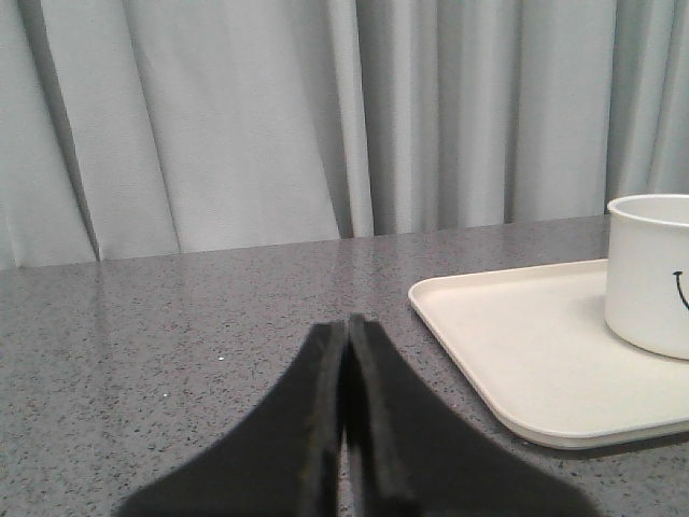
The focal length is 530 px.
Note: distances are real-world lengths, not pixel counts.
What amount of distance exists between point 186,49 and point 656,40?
552 millimetres

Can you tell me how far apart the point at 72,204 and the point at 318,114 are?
0.290 m

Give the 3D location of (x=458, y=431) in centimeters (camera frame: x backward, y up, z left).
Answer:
(-6.9, -2.6, -1.5)

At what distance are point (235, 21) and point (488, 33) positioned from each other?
285 millimetres

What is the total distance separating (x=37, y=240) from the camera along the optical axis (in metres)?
0.585

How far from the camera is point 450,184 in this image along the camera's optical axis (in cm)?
68.7

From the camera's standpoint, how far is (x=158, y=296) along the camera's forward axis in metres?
0.488

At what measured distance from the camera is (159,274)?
21.52 inches

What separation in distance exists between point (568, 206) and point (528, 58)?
0.195 m

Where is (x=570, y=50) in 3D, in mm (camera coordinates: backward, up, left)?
(-639, 221, -270)

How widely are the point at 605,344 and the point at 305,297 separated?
23.8cm

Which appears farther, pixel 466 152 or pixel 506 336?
pixel 466 152

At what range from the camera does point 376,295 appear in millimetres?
460

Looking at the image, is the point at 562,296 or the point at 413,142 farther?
the point at 413,142

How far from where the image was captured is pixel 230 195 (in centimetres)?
61.8

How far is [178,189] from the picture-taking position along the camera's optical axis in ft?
2.000

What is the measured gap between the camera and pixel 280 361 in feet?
1.175

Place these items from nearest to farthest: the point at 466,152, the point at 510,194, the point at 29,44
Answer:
the point at 29,44 → the point at 466,152 → the point at 510,194

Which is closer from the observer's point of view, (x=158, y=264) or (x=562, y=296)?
(x=562, y=296)

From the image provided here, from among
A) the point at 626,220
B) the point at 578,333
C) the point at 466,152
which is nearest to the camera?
the point at 626,220

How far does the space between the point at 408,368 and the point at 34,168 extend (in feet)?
1.928

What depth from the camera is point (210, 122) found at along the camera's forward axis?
1.966 ft

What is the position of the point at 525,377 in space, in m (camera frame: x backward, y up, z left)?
(-0.316, -0.085, -0.107)
